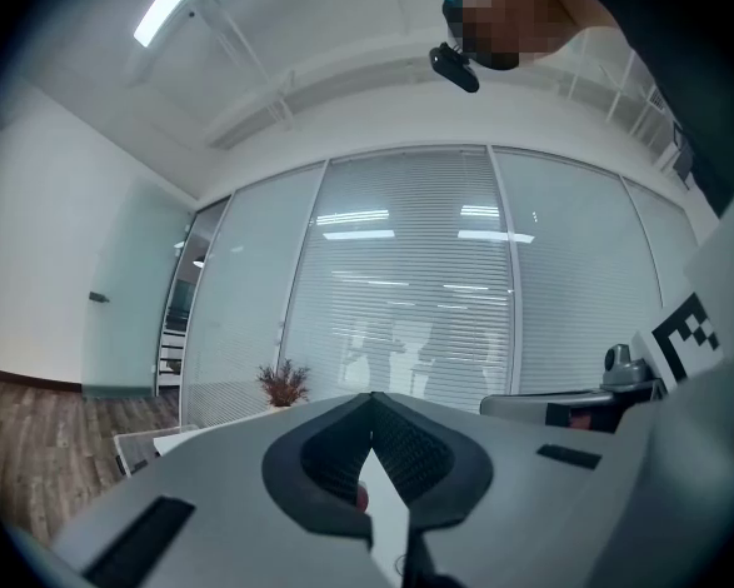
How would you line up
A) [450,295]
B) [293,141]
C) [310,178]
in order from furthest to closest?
[293,141]
[310,178]
[450,295]

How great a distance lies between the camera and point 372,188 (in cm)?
103.9

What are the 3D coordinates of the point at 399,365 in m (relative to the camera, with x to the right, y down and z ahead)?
(0.136, 0.303, 0.754)

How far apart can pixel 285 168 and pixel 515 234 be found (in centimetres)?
170.2

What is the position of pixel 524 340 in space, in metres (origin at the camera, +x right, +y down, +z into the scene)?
(0.636, 0.188, 0.614)

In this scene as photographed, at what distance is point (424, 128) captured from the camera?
1.058 meters

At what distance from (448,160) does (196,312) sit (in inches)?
84.01

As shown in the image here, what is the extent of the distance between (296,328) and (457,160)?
4.371 feet

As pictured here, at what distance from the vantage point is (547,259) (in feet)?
2.166

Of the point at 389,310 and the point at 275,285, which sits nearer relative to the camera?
the point at 389,310

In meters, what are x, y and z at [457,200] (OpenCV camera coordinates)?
(0.464, -0.487, 0.867)

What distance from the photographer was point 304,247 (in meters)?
1.059

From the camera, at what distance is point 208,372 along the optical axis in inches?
41.64

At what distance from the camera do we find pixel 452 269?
0.789 m

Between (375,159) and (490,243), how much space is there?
0.906m

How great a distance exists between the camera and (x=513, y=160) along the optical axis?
82.3cm

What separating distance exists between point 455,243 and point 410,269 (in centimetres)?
24.8

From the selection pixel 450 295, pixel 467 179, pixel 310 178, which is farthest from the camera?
pixel 310 178

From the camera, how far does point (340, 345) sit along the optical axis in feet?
2.781

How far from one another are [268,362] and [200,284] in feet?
3.535

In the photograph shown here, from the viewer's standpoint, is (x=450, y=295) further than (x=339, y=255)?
No

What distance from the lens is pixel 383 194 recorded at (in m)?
1.003

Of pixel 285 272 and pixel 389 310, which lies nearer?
pixel 389 310
